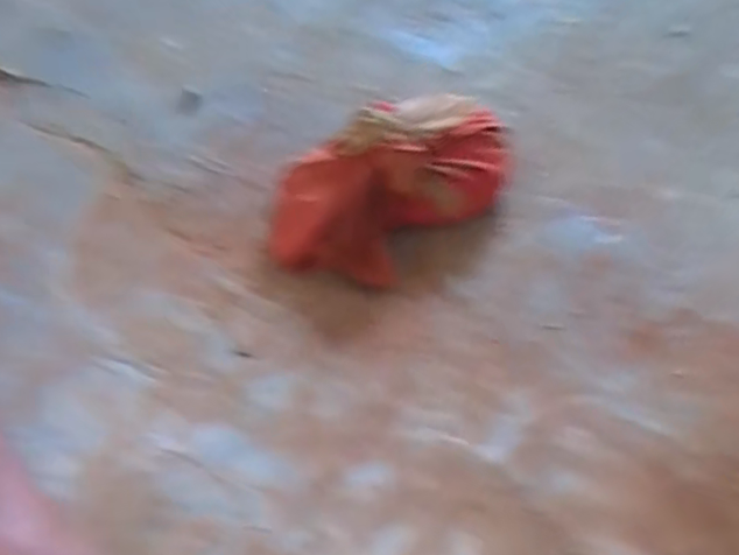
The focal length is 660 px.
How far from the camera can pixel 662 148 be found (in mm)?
722

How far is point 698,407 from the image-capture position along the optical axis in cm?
51.8

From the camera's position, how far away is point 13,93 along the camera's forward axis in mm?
794

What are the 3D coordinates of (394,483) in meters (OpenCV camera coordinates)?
(0.018, 0.151, 0.481)

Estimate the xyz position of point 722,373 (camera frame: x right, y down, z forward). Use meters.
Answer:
(0.287, 0.078, 0.534)

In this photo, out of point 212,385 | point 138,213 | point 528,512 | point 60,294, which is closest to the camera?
point 528,512

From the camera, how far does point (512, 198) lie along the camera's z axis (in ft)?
2.13

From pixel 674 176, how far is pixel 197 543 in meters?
0.58

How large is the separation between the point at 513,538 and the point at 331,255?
27.5cm

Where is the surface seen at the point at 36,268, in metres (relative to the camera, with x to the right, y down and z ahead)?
(-0.314, -0.008, 0.620)

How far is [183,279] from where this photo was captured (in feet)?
2.01

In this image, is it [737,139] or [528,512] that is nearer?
[528,512]

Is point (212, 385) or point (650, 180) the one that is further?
point (650, 180)

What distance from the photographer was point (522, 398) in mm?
523

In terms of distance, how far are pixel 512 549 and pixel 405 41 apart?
61.2 cm

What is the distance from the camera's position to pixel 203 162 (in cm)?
70.5

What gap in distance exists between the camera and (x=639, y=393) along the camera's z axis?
0.52m

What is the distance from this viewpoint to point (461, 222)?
2.042 ft

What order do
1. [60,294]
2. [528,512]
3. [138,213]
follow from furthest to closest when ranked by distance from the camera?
[138,213]
[60,294]
[528,512]

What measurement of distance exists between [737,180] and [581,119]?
175mm

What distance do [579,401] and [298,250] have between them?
0.896 feet

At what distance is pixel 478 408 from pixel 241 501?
19.3 cm

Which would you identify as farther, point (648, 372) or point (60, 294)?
point (60, 294)
